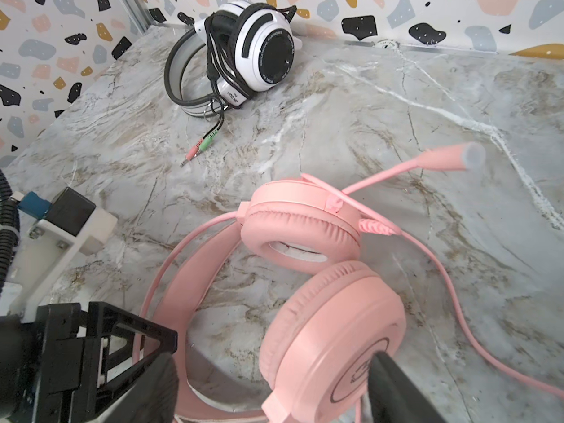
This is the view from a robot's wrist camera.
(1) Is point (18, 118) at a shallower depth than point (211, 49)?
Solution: No.
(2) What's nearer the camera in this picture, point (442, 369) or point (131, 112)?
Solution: Point (442, 369).
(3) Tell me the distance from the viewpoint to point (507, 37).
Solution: 38.3 centimetres.
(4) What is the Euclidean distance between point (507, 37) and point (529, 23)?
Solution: 2.4 centimetres.
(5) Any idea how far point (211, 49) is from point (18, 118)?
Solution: 46.2 centimetres.
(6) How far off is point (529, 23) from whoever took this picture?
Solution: 36.2 centimetres.
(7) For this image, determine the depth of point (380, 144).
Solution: 35.1 centimetres.
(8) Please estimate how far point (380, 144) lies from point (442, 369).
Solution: 21.6 centimetres.
